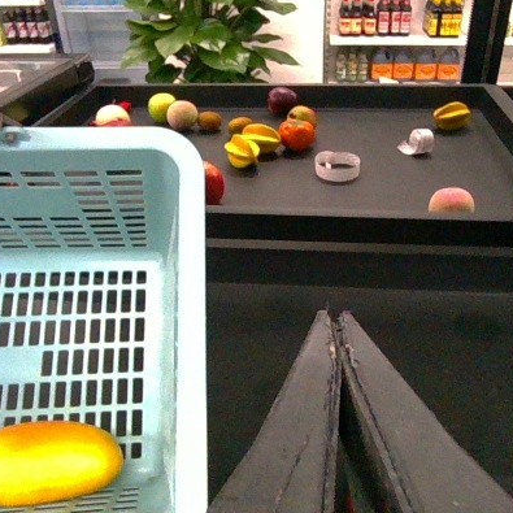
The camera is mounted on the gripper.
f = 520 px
How far away along the pointing direction is the basket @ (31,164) from the gripper fingertips? Answer: 0.253 metres ahead.
Which way, and how far, should the hand shift sideways to be centered on the basket? Answer: Just about 0.183 metres to the left.
is the mango on the gripper's right side Answer: no
What's the along-axis gap between the gripper tips and the mango? Answer: Around 0.165 metres forward.
